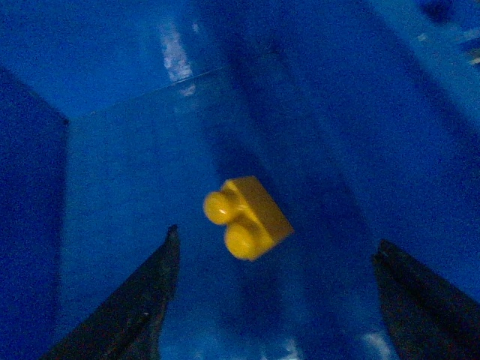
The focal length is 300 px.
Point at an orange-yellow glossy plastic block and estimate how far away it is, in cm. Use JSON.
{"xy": [242, 206], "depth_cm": 27.2}
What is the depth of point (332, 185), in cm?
28.8
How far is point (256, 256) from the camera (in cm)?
26.4
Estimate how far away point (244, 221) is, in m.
0.263
